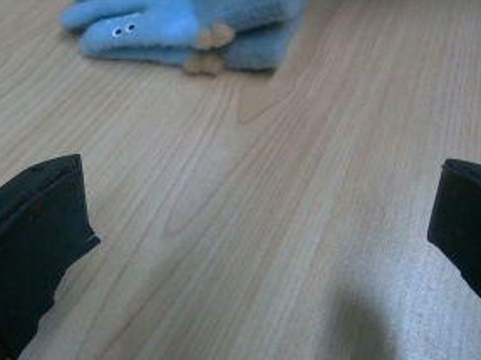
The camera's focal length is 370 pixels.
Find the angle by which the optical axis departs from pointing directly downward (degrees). 35
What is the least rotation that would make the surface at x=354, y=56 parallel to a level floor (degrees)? 0
